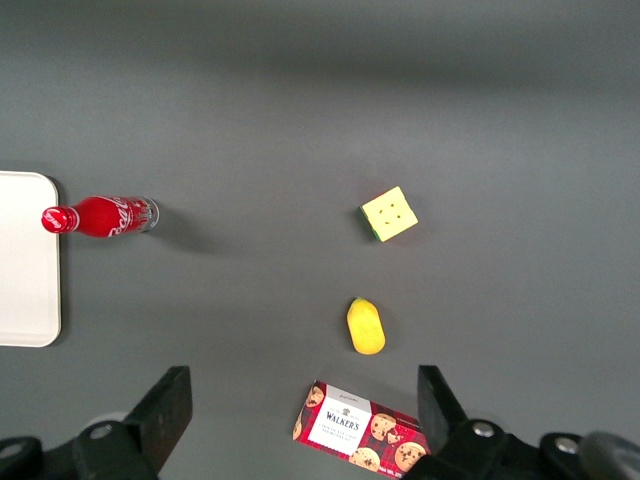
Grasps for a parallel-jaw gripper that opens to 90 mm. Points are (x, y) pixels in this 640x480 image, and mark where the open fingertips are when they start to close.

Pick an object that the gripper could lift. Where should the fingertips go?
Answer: [[80, 195], [85, 241]]

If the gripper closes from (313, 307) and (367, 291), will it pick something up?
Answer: No

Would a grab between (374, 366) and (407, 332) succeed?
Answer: No

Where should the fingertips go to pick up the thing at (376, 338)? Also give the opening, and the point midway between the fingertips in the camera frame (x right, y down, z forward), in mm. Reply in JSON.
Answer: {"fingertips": [[343, 331], [386, 320]], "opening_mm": 63, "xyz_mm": [58, 123, 553]}

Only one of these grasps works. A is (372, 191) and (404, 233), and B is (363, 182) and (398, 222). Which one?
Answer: A

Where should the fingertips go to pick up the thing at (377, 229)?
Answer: [[361, 228], [409, 200]]

